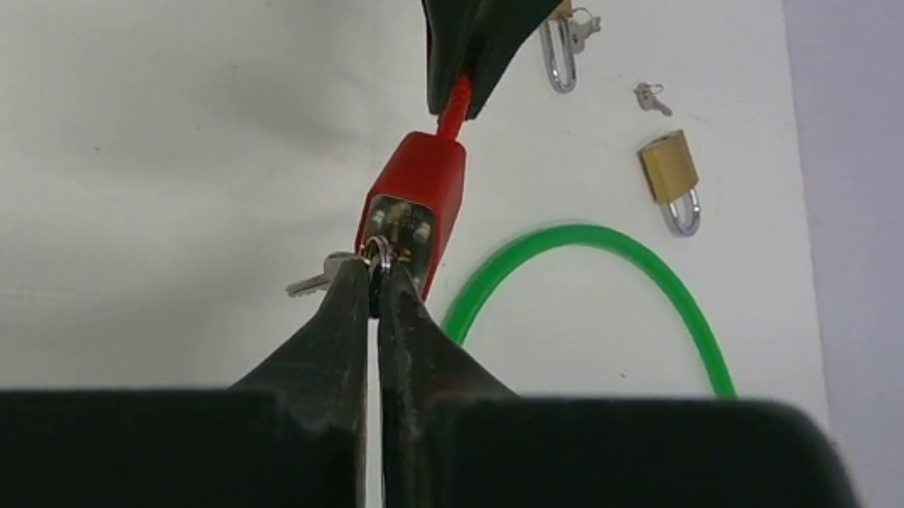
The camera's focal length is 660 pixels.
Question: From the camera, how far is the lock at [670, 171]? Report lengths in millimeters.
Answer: around 446 millimeters

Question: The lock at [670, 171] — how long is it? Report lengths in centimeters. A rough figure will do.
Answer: around 7 centimeters

